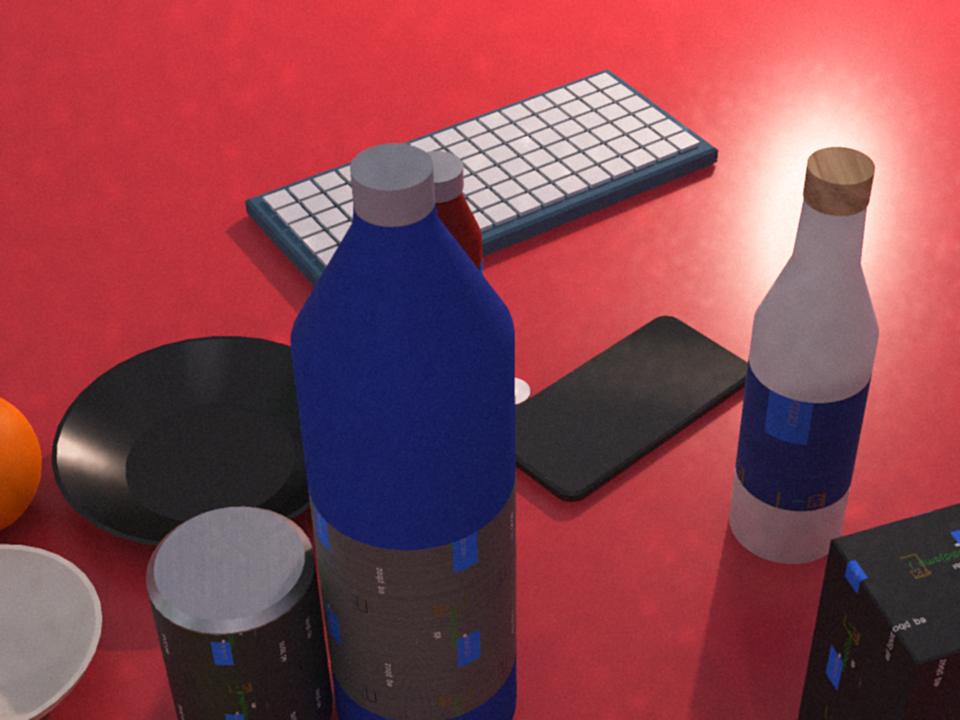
In camera coordinates, the plate near (184, 437) has a depth of 917mm.
Measured from the camera, the closer of the phone near (622, 406) and the keyboard near (512, 169) is the phone.
Looking at the can near (240, 618) and the surface at (81, 592), the one further back is the surface at (81, 592).
The plate near (184, 437) and the phone near (622, 406) sit about 252mm from each other.
The surface at (750, 315) is at a depth of 996mm.
For the surface at (143, 569) versus the surface at (493, 58), closer to the camera is the surface at (143, 569).
Measured point to point, the surface at (343, 193) and the keyboard near (512, 169) are 116mm apart.
The surface at (343, 193) is at a depth of 1073mm.
